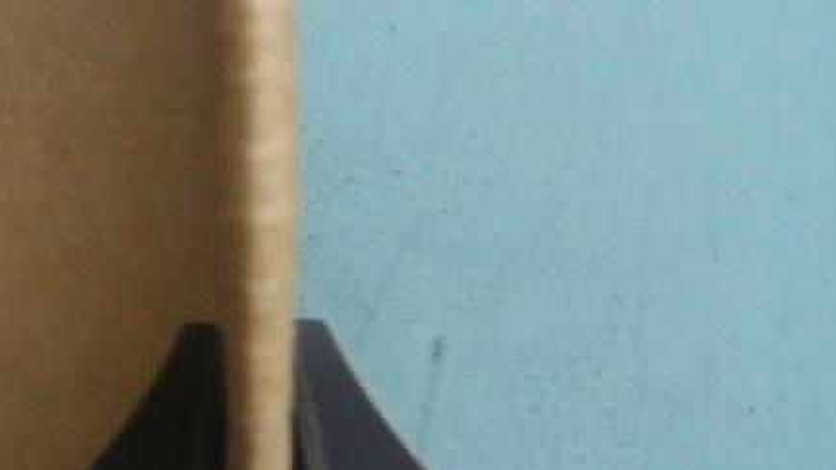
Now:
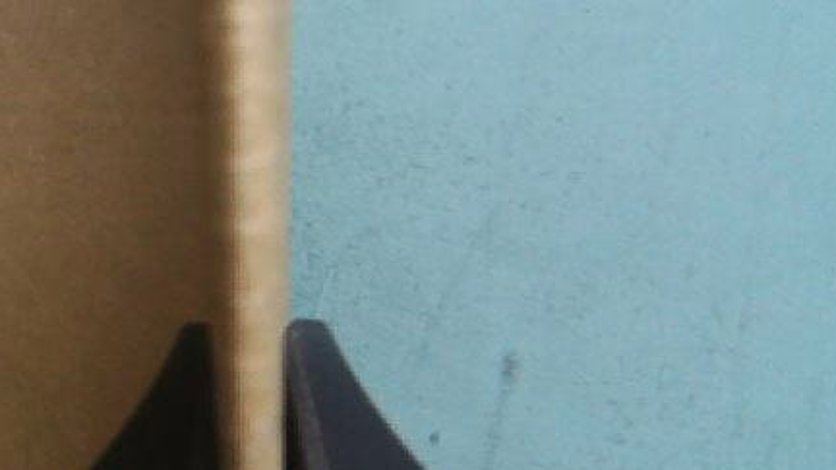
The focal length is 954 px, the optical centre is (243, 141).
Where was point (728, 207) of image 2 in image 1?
[622, 206]
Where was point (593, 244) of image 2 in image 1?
[507, 241]
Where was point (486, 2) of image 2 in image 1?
[407, 40]
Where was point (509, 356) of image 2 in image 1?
[437, 341]
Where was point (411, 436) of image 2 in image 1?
hidden
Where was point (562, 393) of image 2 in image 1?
[485, 371]
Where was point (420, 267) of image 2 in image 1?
[359, 267]
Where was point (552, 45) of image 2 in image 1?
[464, 74]
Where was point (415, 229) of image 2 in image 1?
[352, 234]
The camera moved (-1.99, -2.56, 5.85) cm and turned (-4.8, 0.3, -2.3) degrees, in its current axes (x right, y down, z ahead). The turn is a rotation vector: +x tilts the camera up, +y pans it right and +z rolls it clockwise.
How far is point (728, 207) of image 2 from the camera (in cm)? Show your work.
In image 1: (622, 206)
Lens distortion: small
Without the rotation = (622, 206) rotated by (4.8, -0.3, 2.3) degrees = (614, 141)
Disparity in x = 614 − 728 = -114 px
Pixels from centre = 614 − 243 = 371 px
Depth = (focal length × move right − pixels from centre × move ahead) ÷ disparity = (954 × (-1.99) − 371 × 5.85) ÷ (-114) = (-1898.46 − 2170.35) ÷ (-114) = -4068.81 ÷ (-114) = 35.7 cm
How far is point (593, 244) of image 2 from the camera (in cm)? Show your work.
In image 1: (507, 241)
Lens distortion: small
Without the rotation = (507, 241) rotated by (4.8, -0.3, 2.3) degrees = (498, 171)
Disparity in x = 498 − 593 = -95 px
Pixels from centre = 498 − 243 = 255 px
Depth = (focal length × move right − pixels from centre × move ahead) ÷ disparity = (954 × (-1.99) − 255 × 5.85) ÷ (-95) = (-1898.46 − 1491.75) ÷ (-95) = -3390.21 ÷ (-95) = 35.7 cm
